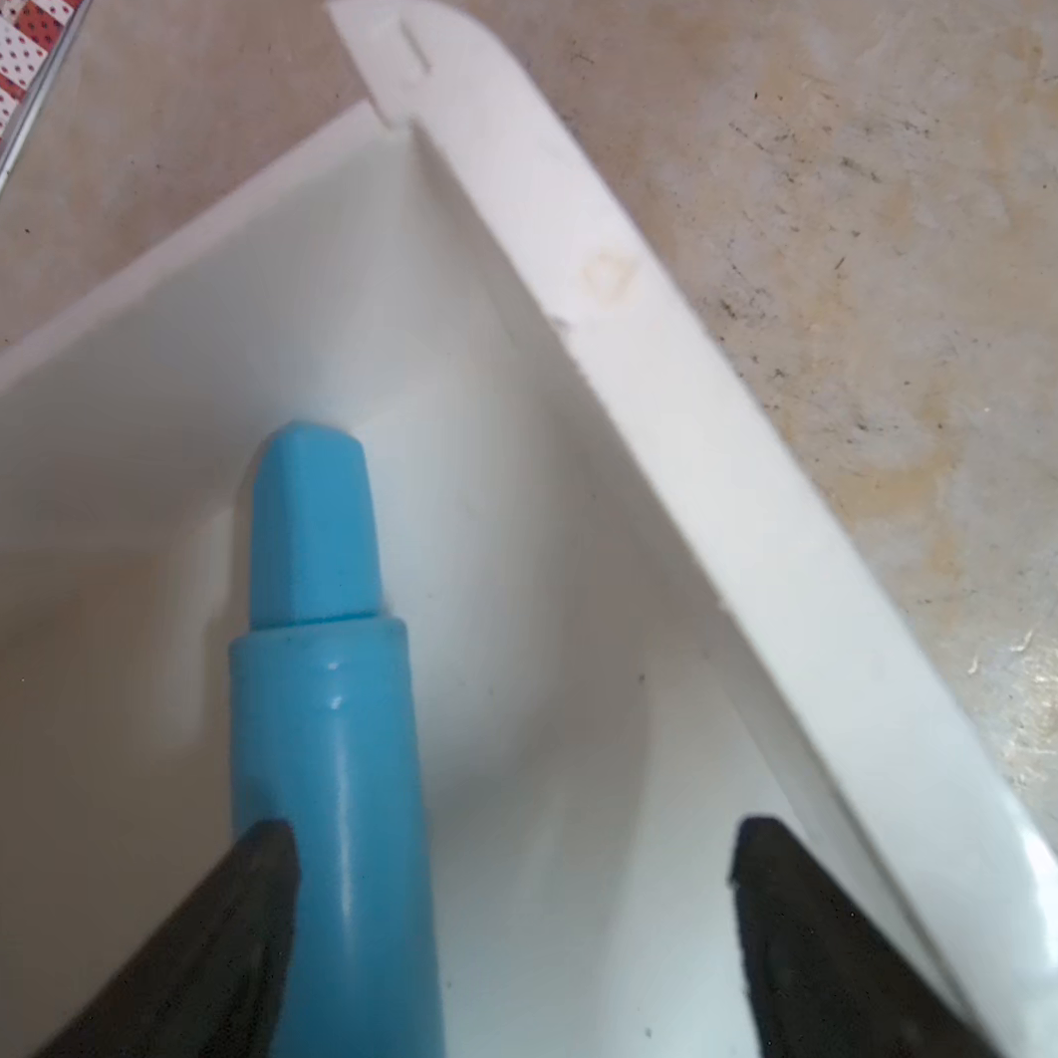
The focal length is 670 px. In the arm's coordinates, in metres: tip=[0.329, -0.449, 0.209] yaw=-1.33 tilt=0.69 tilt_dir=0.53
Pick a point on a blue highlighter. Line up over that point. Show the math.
Blue highlighter: at (325, 761)
Going straight down, the gripper lands at: (617, 691)
Error right in the image ~ -0.032 m
Error up in the image ~ 0.009 m, after correcting for the viewing angle (in raw pixels, the point is below the landing spot)
Image right, in the arm's axes = (cos(yaw), sin(yaw)) = (cos(-1.33), sin(-1.33)) = (0.238, -0.971)
Image up, in the arm's axes = (-sin(yaw), cos(yaw)) = (0.971, 0.238)
Move = error right * image right + error up * image up = -0.032 * (0.238, -0.971) + 0.009 * (0.971, 0.238) = (0.001, 0.033) m
Goal = tip + move = (0.329, -0.449) + (0.001, 0.033) = (0.330, -0.416) m
Distance to move = sqrt(0.001**2 + 0.033**2) = 0.033 m
Lined up before moving (within 0.02 m)? 0.033 >= 0.02, so no
